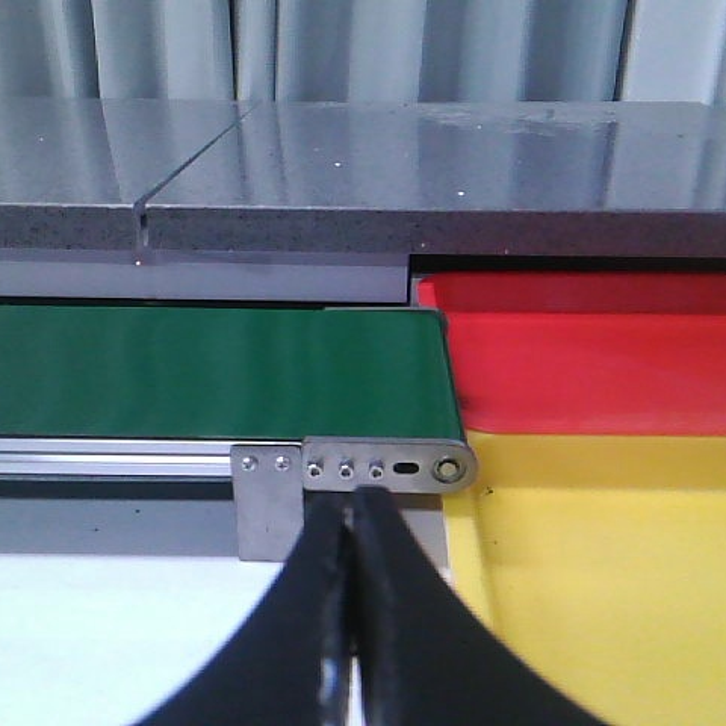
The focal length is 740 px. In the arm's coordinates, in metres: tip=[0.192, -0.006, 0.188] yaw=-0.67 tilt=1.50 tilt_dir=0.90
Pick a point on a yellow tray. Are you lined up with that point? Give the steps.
Yellow tray: at (652, 592)
Where the gripper would land, going straight down: below the picture
Error right in the picture ≈ 0.129 m
Error up in the picture ≈ 0.175 m
Picture right, in the arm's axes = (cos(yaw), sin(yaw)) = (cos(-0.67), sin(-0.67)) = (0.784, -0.621)
Picture up, in the arm's axes = (-sin(yaw), cos(yaw)) = (0.621, 0.784)
Move = error right × picture right + error up × picture up = 0.129 × (0.784, -0.621) + 0.175 × (0.621, 0.784) = (0.210, 0.057) m
Goal = tip + move = (0.192, -0.006) + (0.210, 0.057) = (0.402, 0.051) m
Length of the move = √(0.210² + 0.057²) = 0.218 m
Lined up (within 0.02 m)? 0.218 ≥ 0.02, so no
